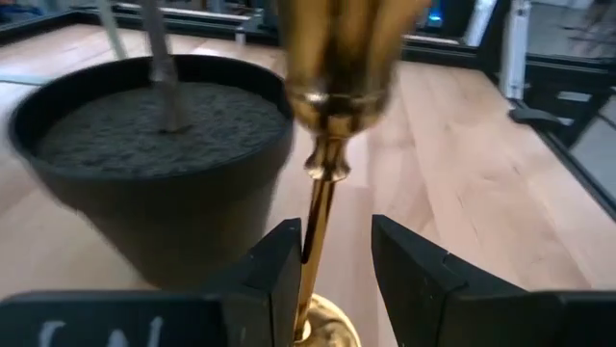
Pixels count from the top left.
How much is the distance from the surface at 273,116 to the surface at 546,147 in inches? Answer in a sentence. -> The vector from the surface at 273,116 to the surface at 546,147 has a length of 12.7 in.
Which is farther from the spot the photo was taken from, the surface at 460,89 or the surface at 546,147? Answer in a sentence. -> In terms of distance to the camera, between the surface at 460,89 and the surface at 546,147 the larger belongs to the surface at 460,89.
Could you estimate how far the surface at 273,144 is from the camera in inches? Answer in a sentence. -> The estimated depth of the surface at 273,144 from the camera is 5.0 in.
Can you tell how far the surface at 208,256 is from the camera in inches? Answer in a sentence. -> As far as I can tell, the surface at 208,256 is 5.9 in from the camera.
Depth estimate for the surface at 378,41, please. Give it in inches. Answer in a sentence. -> The camera sees the surface at 378,41 at a depth of 2.4 in.
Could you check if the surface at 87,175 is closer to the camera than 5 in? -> yes
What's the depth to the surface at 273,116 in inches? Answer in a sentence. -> In this image, the depth of the surface at 273,116 is roughly 6.7 in.
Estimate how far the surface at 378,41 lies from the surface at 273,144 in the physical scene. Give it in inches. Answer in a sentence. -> The 3D distance between the surface at 273,144 and the surface at 378,41 comes to 2.8 in.
